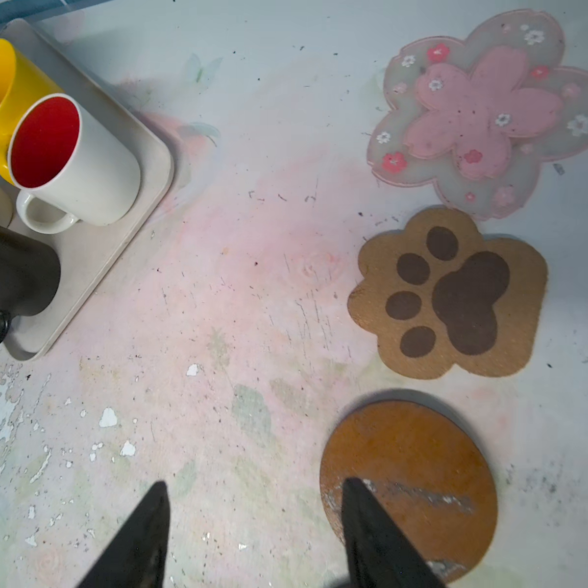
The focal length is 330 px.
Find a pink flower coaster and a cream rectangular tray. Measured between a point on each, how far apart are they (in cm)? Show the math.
Pink flower coaster: at (494, 111), depth ≈ 25.3 cm
Cream rectangular tray: at (88, 248), depth ≈ 36.7 cm
Offset in the image plane ≈ 37.4 cm
Depth offset = 36.7 - 25.3 = 11.4 cm
Distance = √(offset in the image plane² + depth offset²) = √(37.4² + 11.4²) = 39.1 cm
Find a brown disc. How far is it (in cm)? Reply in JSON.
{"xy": [396, 444], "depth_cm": 23.1}
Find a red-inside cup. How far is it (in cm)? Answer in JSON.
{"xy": [49, 129], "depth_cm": 30.7}
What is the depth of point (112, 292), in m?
0.35
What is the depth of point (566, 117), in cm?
23.6
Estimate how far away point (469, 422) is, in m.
0.23
